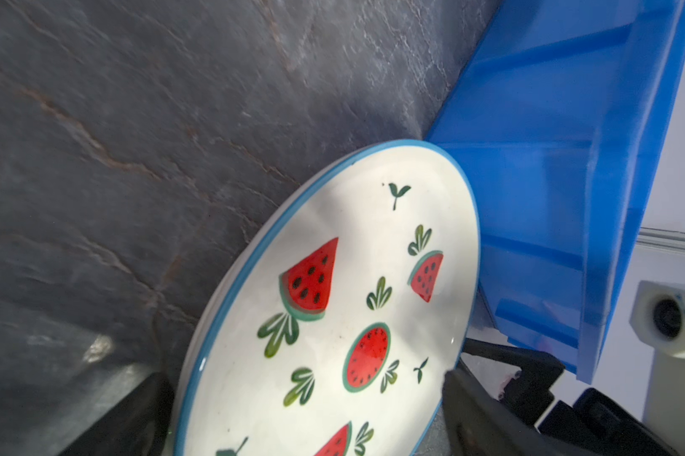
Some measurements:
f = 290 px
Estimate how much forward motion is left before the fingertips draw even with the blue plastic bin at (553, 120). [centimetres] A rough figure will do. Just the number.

9

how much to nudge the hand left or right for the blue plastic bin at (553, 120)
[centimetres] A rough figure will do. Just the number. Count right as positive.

13

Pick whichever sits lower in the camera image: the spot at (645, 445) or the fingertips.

the spot at (645, 445)

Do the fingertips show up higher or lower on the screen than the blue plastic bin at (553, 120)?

lower

